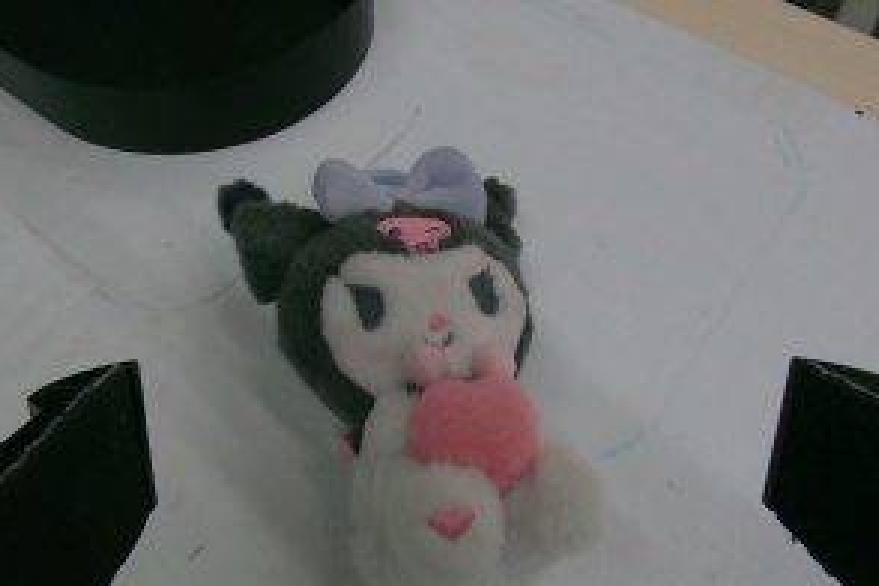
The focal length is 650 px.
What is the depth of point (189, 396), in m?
0.192
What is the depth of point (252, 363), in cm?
19.7
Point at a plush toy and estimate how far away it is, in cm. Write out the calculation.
Pixel: (387, 270)
Edges: (352, 169), (513, 585)
Size in the image = √((513 − 352)² + (585 − 169)²) = 446 px
Actual size ≈ 11.0 cm
Distance = focal length × actual size / size in the image = 650 × 11.0 / 446 = 16.0 cm
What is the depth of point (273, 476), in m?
0.180
